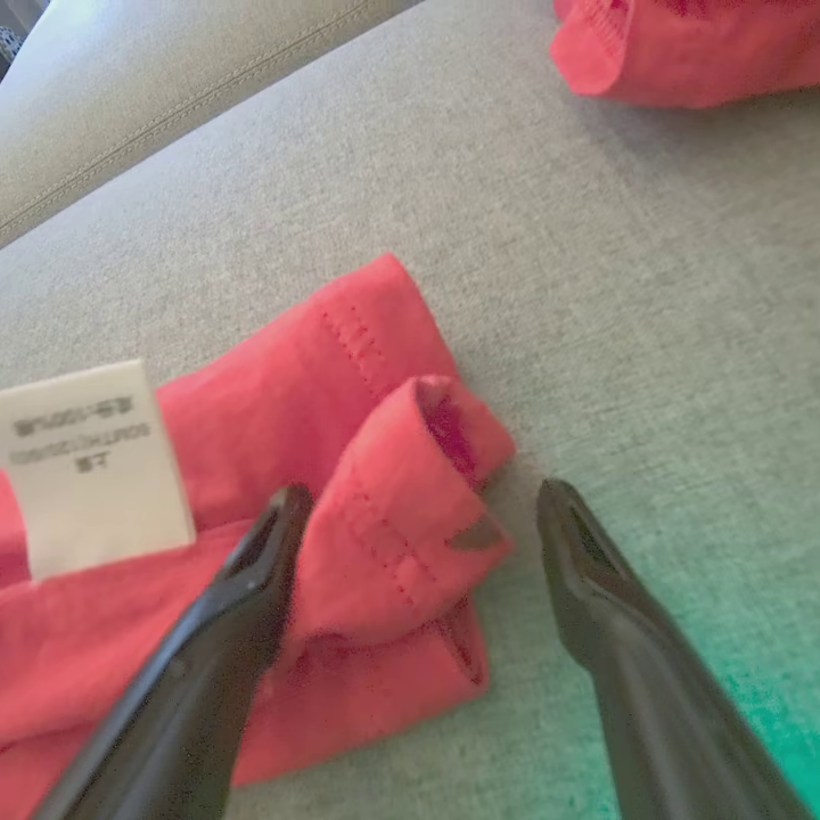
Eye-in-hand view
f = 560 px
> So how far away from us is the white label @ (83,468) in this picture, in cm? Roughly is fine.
9 centimeters
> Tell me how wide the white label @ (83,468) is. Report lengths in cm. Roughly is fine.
3 centimeters
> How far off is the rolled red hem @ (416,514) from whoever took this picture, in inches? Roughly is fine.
3 inches
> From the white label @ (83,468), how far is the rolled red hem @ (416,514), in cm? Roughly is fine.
6 centimeters
